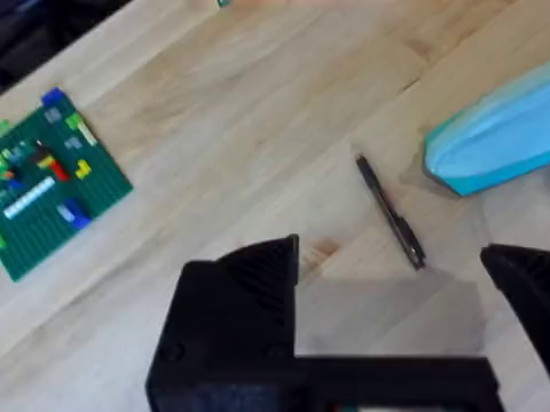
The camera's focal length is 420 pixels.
If I'm looking through this camera, how far away is the point at [323, 78]? Round it. Answer in a sentence.

Looking through the camera, the point at [323, 78] is about 18 inches away.

Depth to the point at [125, 182], please. Round it. Answer in a sentence.

The point at [125, 182] is at a depth of 19 inches.

In this picture, how far from the camera is the point at [354, 87]? Round it. Answer in a sentence.

Judging by eye, the point at [354, 87] is 18 inches from the camera.

The point at [41, 181] to the point at [354, 87], how far? Round it. Answer in a sentence.

Taking depth into account, the point at [41, 181] and the point at [354, 87] are 14 inches apart.

Using depth, how far is the point at [125, 182] from the point at [520, 113]? Round it. Answer in a sentence.

The point at [125, 182] and the point at [520, 113] are 16 inches apart.

Give me the range from the camera to the point at [291, 214]. Round it. Answer in a sentence.

From where the picture was taken, the point at [291, 214] is about 17 inches away.

What's the range from the camera to the point at [531, 158]? Round it. Answer in a sentence.

The point at [531, 158] is at a depth of 15 inches.

Compute the depth of the point at [41, 181] in camera coordinates. Round it. Answer in a sentence.

From where the picture was taken, the point at [41, 181] is about 19 inches away.

